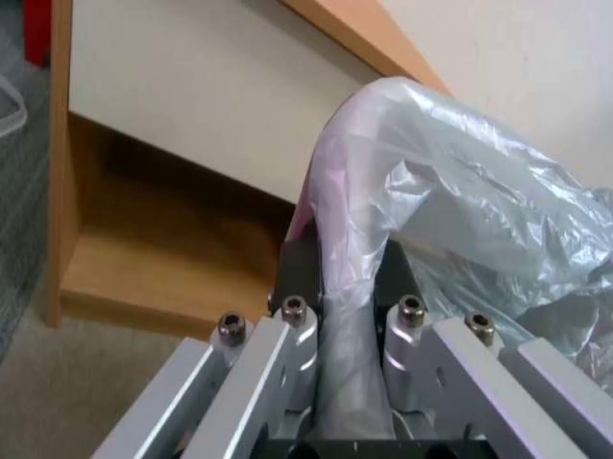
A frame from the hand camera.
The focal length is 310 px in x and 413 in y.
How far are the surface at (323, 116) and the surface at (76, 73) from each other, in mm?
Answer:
It comes to 227 mm.
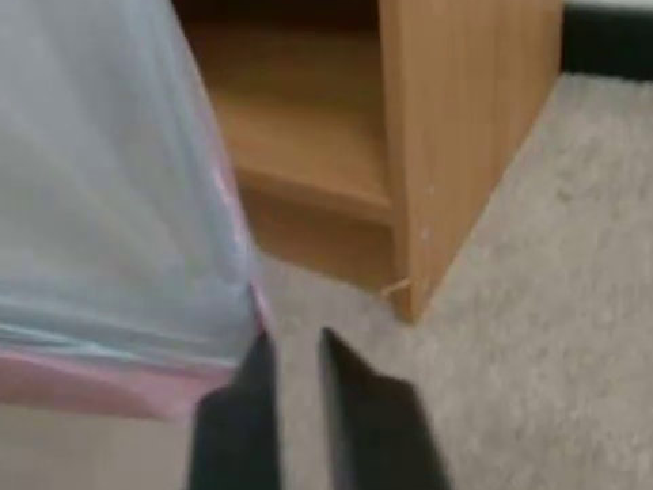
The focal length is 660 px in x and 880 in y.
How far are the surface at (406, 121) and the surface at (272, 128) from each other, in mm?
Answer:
It comes to 161 mm.
